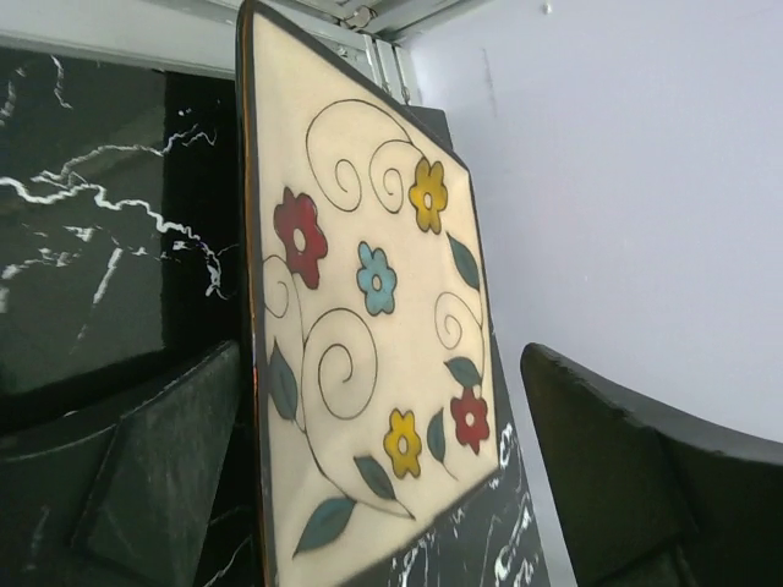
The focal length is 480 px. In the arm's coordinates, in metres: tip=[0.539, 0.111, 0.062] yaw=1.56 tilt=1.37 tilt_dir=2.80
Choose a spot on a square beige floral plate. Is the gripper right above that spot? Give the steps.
Square beige floral plate: at (368, 332)
Where the gripper would land: (293, 369)
Offset right in the image: about 0.052 m
Offset up in the image: about 0.026 m
Image right, in the arm's axes = (cos(yaw), sin(yaw)) = (cos(1.56), sin(1.56)) = (0.011, 1.000)
Image up, in the arm's axes = (-sin(yaw), cos(yaw)) = (-1.000, 0.011)
Move = offset right * image right + offset up * image up = 0.052 * (0.011, 1.000) + 0.026 * (-1.000, 0.011) = (-0.025, 0.052) m
New position = tip + move = (0.539, 0.111) + (-0.025, 0.052) = (0.514, 0.163) m
Length of the move = sqrt((-0.025)^2 + 0.052^2) = 0.058 m
Lined up (within 0.02 m)? 0.058 >= 0.02, so no
